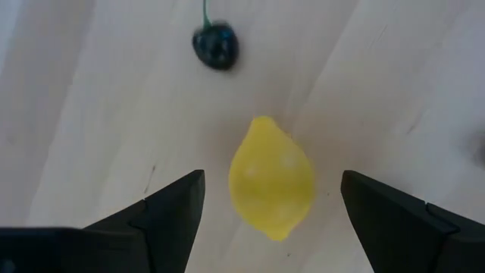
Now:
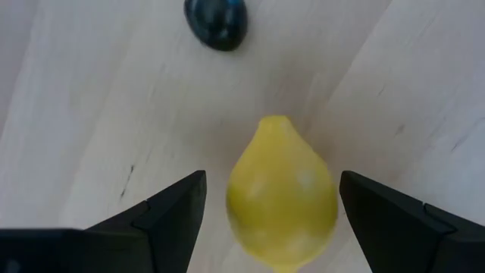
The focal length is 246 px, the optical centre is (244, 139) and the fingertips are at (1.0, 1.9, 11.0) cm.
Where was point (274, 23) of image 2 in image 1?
[260, 47]
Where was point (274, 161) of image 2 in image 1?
[262, 149]
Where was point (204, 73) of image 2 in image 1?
[208, 88]
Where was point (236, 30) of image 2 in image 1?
[231, 55]
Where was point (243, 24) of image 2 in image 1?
[236, 50]
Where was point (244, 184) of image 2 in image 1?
[239, 171]
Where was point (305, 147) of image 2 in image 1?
[286, 139]
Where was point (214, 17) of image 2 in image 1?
[214, 47]
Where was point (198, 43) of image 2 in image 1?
[203, 66]
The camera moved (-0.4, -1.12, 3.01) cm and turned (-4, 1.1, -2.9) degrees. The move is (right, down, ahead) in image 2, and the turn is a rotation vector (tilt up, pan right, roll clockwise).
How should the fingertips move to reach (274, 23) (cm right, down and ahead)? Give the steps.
Same point in image 1: (260, 47)
Lens distortion: small
With the camera's turn undone = (260, 47) rotated by (4, -1.1, 2.9) degrees = (261, 28)
Shift in x = 261 - 274 = -13 px
Pixels from centre = 261 - 244 = 17 px
Depth = (focal length * move right - pixels from centre * move ahead) / shift = (246 * (-0.4) - 17 * 3.01) / (-13) = (-98.4 - 51.17) / (-13) = -149.57 / (-13) = 11.5 cm
Right of the camera = (x - centre x) * depth / focal length = (274 - 244) * 11.5 / 246 = 1.4 cm
Down from the camera = (y - centre y) * depth / focal length = (23 - 139) * 11.5 / 246 = -5.4 cm
From the fingertips = (right, down, depth) - fingertips = (1.4, -5.4, 11.5) - (1.0, 1.9, 11.0) = (0.4, -7.3, 0.5) cm
Between the fingers? no
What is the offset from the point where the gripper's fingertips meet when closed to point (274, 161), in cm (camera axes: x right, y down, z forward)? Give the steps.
Same point in image 1: (262, 149)
Lens distortion: small
With the camera's turn undone = (262, 149) rotated by (4, -1.1, 2.9) degrees = (257, 133)
Shift in y = 133 - 161 = -28 px
Pixels from centre = 133 - 139 = -6 px
Depth = (focal length * move down - pixels from centre * move ahead) / shift = (246 * (-1.12) - (-6) * 3.01) / (-28) = (-275.52 - (-18.06)) / (-28) = -257.46 / (-28) = 9.2 cm
Right of the camera = (x - centre x) * depth / focal length = (274 - 244) * 9.2 / 246 = 1.1 cm
Down from the camera = (y - centre y) * depth / focal length = (161 - 139) * 9.2 / 246 = 0.8 cm
From the fingertips = (right, down, depth) - fingertips = (1.1, 0.8, 9.2) - (1.0, 1.9, 11.0) = (0.1, -1.1, -1.8) cm
Between the fingers? maybe
